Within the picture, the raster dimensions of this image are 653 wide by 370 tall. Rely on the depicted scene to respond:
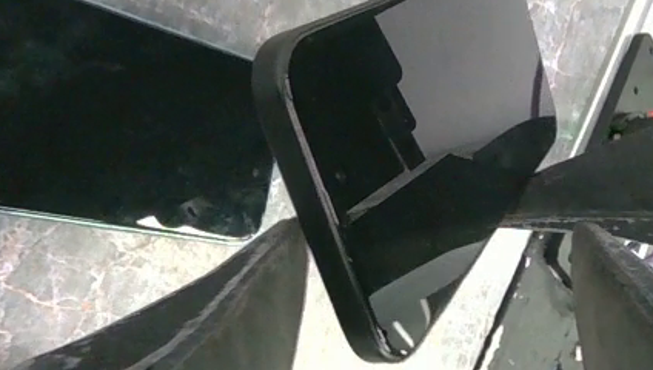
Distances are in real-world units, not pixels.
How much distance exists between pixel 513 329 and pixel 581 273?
0.274m

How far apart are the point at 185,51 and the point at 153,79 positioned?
1.6 centimetres

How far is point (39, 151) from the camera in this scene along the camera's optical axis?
0.224m

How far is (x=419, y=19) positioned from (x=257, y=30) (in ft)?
0.411

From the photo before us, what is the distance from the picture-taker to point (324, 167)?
0.124 m

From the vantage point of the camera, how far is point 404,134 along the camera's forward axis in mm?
149

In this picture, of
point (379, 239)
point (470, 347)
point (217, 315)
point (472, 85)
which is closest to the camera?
point (217, 315)

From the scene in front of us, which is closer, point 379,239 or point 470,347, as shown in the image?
point 379,239

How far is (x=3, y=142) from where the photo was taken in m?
0.218

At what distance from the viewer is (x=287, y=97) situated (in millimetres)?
118

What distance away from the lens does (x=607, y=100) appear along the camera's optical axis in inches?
17.12

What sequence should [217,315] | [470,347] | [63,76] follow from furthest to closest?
[470,347] > [63,76] > [217,315]

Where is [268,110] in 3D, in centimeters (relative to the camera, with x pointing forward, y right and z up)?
(12.0, -1.0, 1.3)

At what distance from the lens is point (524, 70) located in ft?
0.713

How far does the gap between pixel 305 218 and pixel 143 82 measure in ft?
0.445

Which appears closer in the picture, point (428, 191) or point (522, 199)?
point (428, 191)

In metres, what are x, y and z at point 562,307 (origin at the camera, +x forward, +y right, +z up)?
(0.408, 0.150, -0.078)

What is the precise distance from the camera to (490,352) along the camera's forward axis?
0.370m

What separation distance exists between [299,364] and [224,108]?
113 mm

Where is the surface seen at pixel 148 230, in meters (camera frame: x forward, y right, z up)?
(0.251, -0.061, -0.016)

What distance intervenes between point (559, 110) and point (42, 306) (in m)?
0.304

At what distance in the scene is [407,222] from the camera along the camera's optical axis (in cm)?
14.6
